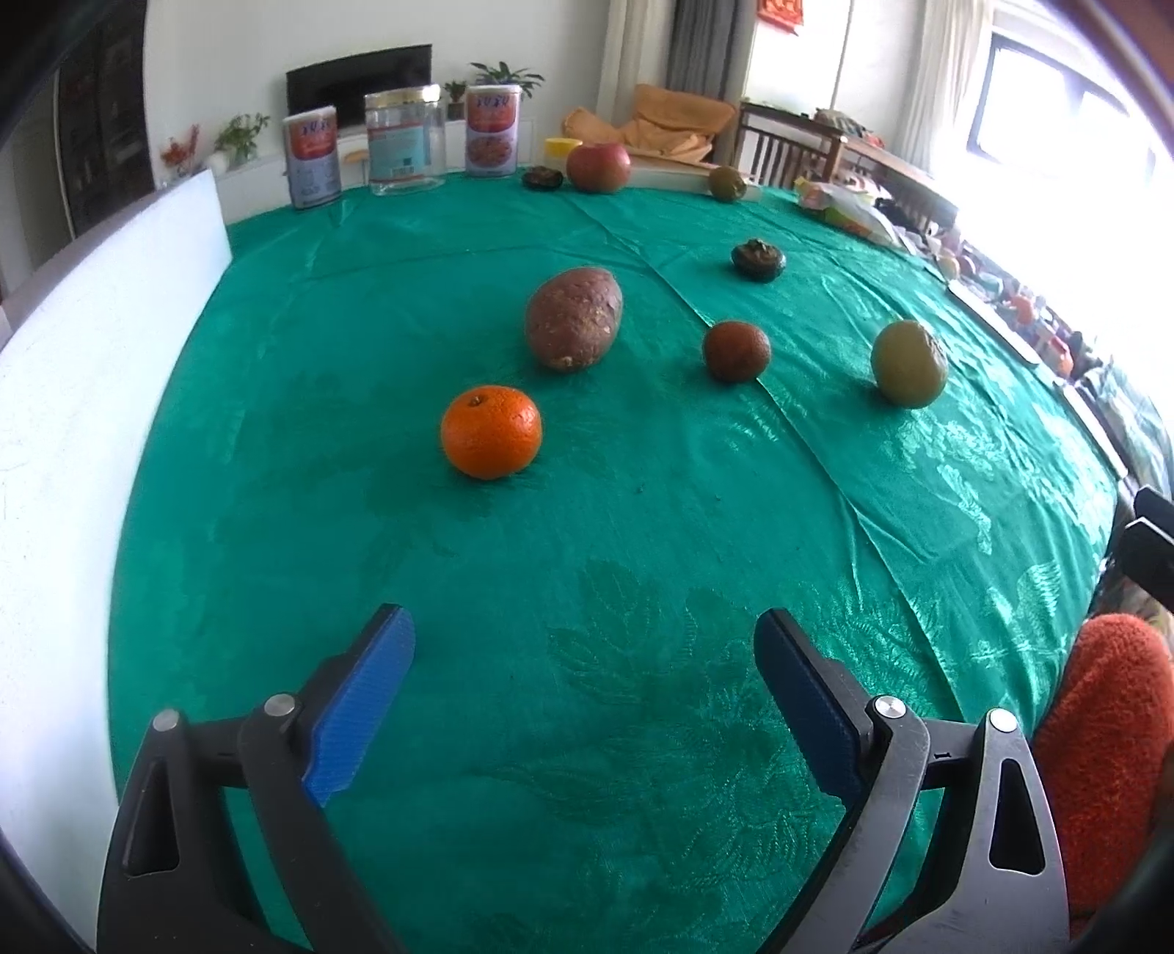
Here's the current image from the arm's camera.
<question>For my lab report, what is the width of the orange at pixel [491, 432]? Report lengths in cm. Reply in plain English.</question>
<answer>The width across the orange at pixel [491, 432] works out to 3 cm.</answer>
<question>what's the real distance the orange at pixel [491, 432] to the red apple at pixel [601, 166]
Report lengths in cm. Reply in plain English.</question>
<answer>The real-world distance between the orange at pixel [491, 432] and the red apple at pixel [601, 166] is approximately 39 cm.</answer>
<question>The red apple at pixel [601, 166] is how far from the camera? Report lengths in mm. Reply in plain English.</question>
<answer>The estimated depth of the red apple at pixel [601, 166] from the camera is 379 mm.</answer>
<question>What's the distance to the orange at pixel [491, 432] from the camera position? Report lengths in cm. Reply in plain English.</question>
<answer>From the viewpoint of this photo, the orange at pixel [491, 432] is 14 cm away.</answer>
